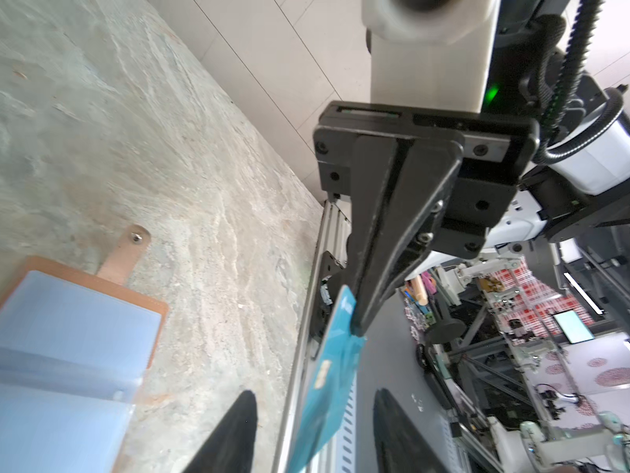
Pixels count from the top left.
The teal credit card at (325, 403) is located 0.9 centimeters from the end effector's fingertips.
